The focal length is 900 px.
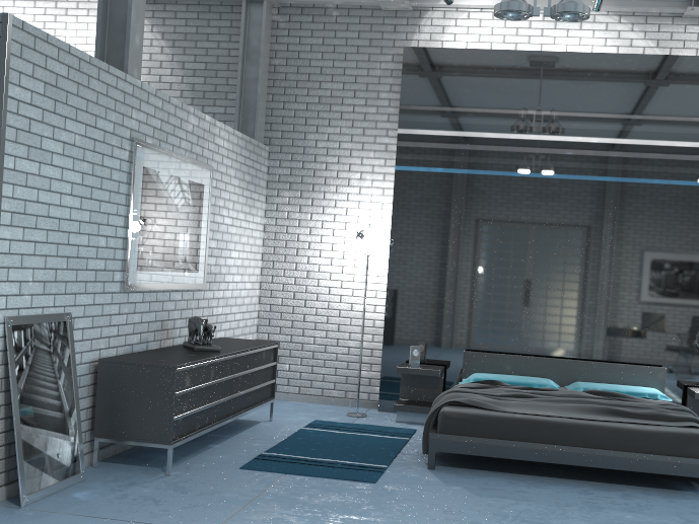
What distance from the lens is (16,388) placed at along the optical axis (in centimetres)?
474

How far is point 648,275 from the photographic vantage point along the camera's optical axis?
320 inches

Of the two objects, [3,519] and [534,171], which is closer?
[3,519]

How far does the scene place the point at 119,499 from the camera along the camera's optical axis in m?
4.95

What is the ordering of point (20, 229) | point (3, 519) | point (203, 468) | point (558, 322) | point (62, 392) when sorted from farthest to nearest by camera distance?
point (558, 322) → point (203, 468) → point (62, 392) → point (20, 229) → point (3, 519)

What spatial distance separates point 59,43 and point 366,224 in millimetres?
4197

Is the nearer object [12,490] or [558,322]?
[12,490]

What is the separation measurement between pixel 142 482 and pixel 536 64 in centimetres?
528

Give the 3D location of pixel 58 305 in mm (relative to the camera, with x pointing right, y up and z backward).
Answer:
(-1667, -253, -5244)

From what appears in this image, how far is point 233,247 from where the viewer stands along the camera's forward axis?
817 centimetres

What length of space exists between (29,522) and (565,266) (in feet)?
17.7

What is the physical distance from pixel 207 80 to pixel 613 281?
4.44 metres

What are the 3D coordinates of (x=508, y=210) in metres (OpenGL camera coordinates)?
(1.49, 0.48, -8.39)

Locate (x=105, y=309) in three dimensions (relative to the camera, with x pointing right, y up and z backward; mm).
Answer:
(-1554, -306, -5808)

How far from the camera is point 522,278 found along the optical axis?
8350mm

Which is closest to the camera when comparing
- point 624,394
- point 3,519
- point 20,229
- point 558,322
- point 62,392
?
point 3,519

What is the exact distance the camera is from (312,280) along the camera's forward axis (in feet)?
29.2

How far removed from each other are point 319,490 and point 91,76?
9.26 feet

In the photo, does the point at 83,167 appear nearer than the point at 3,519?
No

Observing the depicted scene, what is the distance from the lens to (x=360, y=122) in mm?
8848

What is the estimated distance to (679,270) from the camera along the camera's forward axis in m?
8.07

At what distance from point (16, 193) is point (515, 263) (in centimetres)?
488

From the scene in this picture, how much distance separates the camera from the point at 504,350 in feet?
27.4
